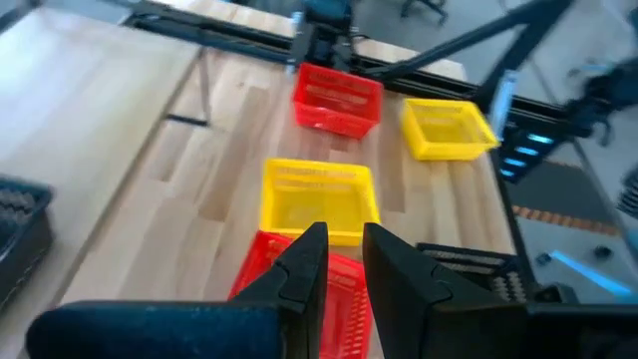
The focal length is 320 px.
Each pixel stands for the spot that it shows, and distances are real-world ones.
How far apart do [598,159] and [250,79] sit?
2.55m

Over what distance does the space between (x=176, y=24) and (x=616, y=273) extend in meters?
2.22

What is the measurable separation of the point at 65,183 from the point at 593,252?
2.24 meters

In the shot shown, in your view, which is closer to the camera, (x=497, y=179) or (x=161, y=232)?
(x=161, y=232)

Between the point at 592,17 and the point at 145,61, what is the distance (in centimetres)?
351.0

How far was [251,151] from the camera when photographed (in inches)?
20.52

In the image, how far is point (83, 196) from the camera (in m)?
0.27

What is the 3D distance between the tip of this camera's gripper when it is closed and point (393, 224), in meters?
0.40

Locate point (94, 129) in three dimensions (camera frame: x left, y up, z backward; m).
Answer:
(0.218, 0.051, -0.307)

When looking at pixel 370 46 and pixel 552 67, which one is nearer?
pixel 370 46

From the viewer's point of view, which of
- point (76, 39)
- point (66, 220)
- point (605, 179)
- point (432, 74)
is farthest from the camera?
point (605, 179)

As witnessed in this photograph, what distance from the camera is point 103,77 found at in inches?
13.64

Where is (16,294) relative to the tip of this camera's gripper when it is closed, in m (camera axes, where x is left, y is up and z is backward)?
(0.214, -0.056, -0.104)

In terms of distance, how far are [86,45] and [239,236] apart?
0.29 metres

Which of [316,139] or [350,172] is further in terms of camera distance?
[316,139]

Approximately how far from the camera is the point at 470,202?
0.56 m

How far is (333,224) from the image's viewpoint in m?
0.47

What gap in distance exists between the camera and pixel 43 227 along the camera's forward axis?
21.5 centimetres

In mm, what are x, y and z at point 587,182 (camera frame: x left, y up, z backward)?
(-1669, -2, -2001)

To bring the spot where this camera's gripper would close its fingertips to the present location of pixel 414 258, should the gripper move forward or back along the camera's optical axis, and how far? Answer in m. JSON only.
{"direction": "back", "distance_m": 0.032}

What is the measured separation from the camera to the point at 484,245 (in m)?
0.51

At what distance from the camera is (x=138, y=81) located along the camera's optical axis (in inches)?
13.96

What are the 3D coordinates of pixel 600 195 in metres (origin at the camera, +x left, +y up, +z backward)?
(-1.705, -0.082, -1.949)

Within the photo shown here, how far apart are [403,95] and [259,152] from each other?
358 millimetres

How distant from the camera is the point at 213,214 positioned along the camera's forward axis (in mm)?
443

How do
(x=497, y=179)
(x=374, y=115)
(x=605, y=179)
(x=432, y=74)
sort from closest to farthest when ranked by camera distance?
(x=374, y=115) → (x=497, y=179) → (x=432, y=74) → (x=605, y=179)

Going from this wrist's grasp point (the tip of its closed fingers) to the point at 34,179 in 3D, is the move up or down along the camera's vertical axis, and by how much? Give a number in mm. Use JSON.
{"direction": "up", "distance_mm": 21}
